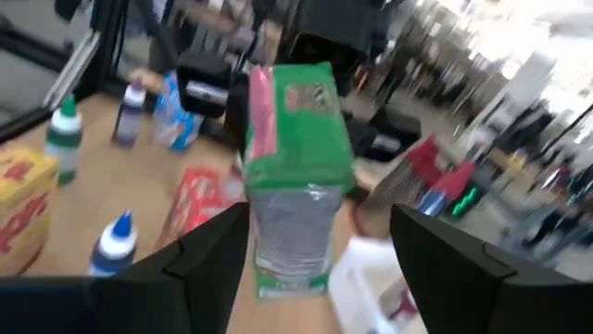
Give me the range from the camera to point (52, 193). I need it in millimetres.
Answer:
Approx. 278 millimetres.
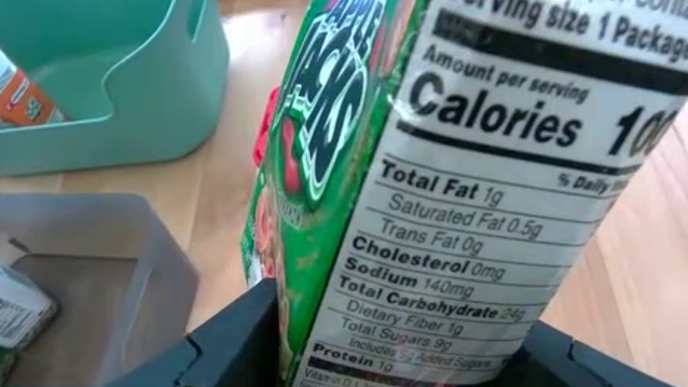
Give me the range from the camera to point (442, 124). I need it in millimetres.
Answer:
Approx. 56 millimetres.
